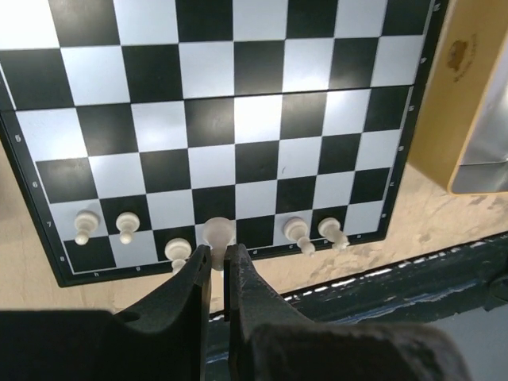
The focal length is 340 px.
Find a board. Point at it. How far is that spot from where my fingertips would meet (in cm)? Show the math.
Where the fingertips would meet: at (224, 251), depth ≈ 14.8 cm
Board: at (218, 119), depth ≈ 21.9 cm
Forward = object depth − fingertip depth = 21.9 − 14.8 = 7.1 cm
Right of the fingertips ≈ -0.8 cm
Down from the fingertips ≈ -7.3 cm
Total distance = √(forward² + right² + down²) = √(7.1² + (-0.8)² + (-7.3)²) = 10.2 cm
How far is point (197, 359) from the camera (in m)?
0.081
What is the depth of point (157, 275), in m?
0.278
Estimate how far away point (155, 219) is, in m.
0.248
